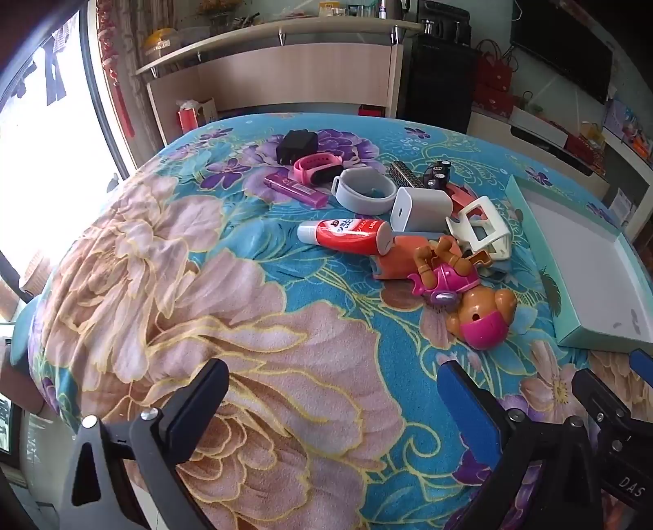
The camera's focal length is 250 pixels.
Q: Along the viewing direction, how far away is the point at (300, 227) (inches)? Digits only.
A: 7.5
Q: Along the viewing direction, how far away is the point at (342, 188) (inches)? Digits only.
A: 8.1
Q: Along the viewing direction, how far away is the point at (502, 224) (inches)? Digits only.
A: 6.1
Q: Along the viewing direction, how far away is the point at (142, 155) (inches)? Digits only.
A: 39.5
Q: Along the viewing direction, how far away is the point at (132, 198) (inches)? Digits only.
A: 8.9
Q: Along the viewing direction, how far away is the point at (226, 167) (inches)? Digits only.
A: 10.5
